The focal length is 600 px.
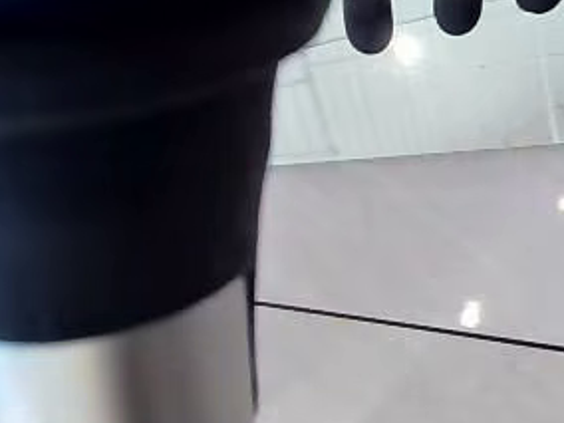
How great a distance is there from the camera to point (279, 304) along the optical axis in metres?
0.81

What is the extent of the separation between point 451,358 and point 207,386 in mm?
605

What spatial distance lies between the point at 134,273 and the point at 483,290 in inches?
21.78

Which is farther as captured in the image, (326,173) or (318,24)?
(326,173)

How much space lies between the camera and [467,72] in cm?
50.2

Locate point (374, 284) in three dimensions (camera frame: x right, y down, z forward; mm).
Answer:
(104, 83, 673)

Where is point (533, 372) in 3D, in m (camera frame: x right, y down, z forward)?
(0.242, 0.157, 0.560)

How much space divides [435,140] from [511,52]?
116 millimetres

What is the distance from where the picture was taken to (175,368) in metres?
0.07

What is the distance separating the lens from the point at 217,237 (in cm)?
6.5

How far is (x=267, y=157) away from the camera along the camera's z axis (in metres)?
0.07

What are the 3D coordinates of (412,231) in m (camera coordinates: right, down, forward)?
(0.132, 0.021, 0.604)

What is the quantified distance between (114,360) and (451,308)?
0.58 meters

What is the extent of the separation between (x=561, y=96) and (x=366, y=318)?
35.8cm

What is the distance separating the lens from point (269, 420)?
3.082 feet

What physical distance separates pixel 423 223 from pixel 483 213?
0.230ft

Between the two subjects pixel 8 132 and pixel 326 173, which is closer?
pixel 8 132

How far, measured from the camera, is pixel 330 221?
2.254ft

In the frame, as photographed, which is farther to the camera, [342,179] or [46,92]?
[342,179]

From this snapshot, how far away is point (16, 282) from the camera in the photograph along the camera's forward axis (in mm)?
60

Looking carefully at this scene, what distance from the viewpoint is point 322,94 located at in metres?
0.63
